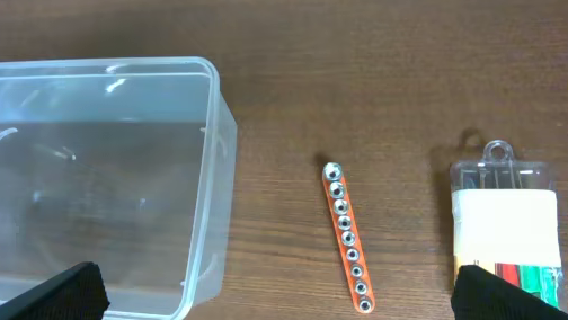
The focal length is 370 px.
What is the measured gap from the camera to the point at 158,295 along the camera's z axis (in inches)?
12.65

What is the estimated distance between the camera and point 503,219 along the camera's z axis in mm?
267

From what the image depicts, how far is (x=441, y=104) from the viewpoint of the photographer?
13.11 inches

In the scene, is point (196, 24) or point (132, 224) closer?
point (132, 224)

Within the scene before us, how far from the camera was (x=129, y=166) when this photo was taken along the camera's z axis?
0.360m

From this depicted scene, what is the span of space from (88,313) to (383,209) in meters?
0.262

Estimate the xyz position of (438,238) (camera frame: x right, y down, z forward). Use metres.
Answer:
(0.126, 0.064, 0.302)

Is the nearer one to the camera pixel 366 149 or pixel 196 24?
pixel 366 149

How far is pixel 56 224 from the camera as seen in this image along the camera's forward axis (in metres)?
0.354

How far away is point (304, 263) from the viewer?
1.023ft

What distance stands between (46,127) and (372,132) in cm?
34.3

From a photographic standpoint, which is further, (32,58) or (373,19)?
(32,58)

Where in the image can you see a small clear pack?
[505,222]

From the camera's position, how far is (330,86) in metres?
0.354

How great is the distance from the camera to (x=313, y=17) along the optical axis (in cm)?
37.9

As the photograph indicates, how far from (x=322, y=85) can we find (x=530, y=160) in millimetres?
189

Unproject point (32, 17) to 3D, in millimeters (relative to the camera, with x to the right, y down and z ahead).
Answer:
(-314, -178, 438)

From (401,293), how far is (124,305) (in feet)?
0.774
